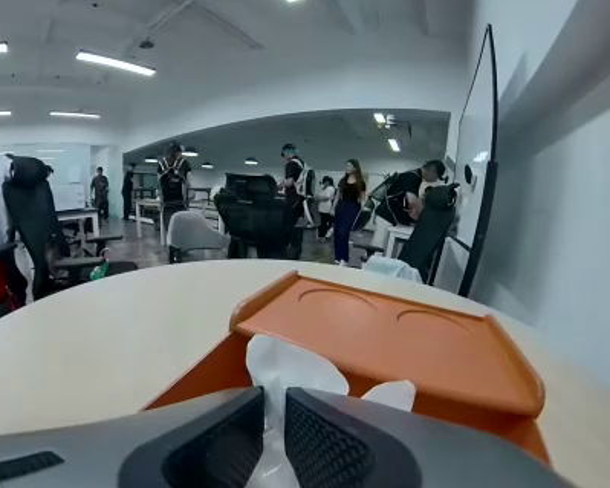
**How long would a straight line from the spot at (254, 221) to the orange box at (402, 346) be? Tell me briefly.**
Looks like 132 cm.

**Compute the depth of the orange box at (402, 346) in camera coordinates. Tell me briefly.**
17 cm, roughly.

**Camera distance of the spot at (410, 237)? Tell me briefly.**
Somewhere near 165 cm.

